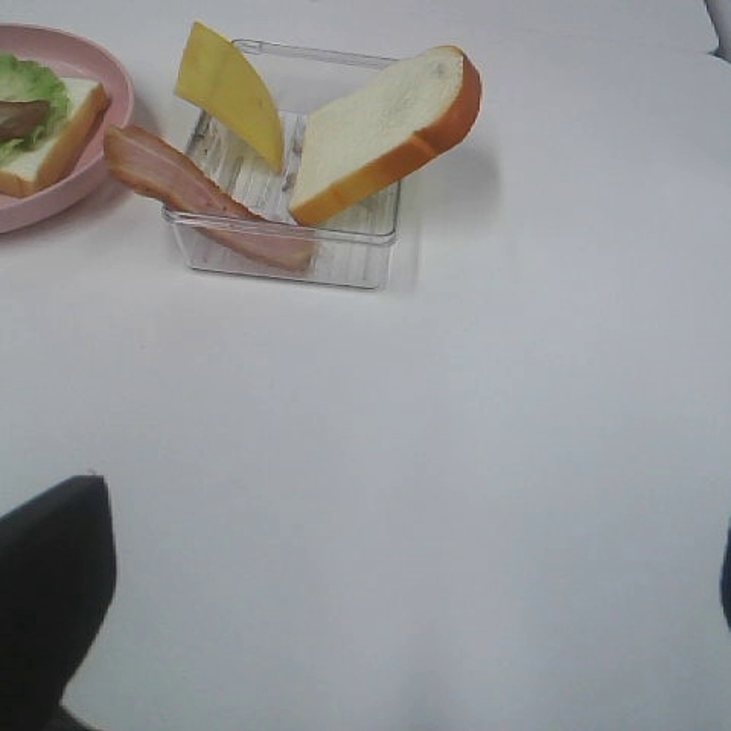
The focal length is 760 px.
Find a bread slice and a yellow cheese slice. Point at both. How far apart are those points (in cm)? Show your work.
Bread slice: at (373, 136), depth ≈ 45.5 cm
Yellow cheese slice: at (218, 79), depth ≈ 49.1 cm
Gap in the image plane ≈ 11.1 cm
Depth gap = 49.1 - 45.5 = 3.6 cm
Total distance = √(gap in the image plane² + depth gap²) = √(11.1² + 3.6²) = 11.7 cm
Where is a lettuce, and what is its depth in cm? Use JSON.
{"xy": [5, 76], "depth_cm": 50.6}
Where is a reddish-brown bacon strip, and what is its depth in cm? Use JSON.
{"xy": [143, 160], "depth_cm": 41.3}
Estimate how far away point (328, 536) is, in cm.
35.9
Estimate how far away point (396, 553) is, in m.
0.36
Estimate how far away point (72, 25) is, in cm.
61.2
